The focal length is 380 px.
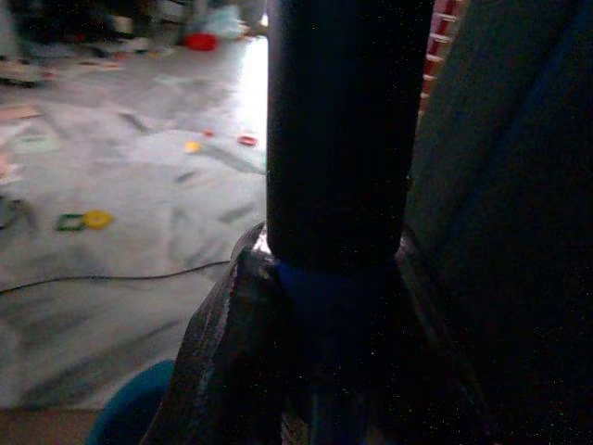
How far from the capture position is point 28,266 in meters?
0.935

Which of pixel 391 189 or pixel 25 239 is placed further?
pixel 25 239

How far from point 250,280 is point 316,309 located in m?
0.012

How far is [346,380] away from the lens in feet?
0.234

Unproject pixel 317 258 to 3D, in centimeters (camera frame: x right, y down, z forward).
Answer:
(0.3, 0.6, 6.1)

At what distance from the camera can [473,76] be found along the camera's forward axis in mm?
374

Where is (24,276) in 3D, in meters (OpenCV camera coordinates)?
(-0.664, 0.142, 0.912)

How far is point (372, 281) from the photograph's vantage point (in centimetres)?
6.4

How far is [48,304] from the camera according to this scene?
2.858 feet

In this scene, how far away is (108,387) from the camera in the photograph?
0.768 meters

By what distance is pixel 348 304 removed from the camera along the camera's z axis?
0.064 m

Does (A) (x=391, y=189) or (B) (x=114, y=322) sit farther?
(B) (x=114, y=322)

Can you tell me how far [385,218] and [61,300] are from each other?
40.12 inches

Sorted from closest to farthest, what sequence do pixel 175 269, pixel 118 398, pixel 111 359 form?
1. pixel 118 398
2. pixel 111 359
3. pixel 175 269

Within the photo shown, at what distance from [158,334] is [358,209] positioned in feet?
2.963

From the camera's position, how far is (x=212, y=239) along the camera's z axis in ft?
3.680

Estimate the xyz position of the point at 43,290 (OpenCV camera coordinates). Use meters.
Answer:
(-0.607, 0.172, 0.893)

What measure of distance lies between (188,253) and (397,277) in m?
1.049

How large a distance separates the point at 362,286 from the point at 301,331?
1.4 cm

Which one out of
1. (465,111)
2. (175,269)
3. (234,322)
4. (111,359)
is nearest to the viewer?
(234,322)

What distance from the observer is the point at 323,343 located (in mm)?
67

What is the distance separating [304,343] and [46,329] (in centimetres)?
97.3

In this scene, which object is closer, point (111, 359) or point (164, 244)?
point (111, 359)
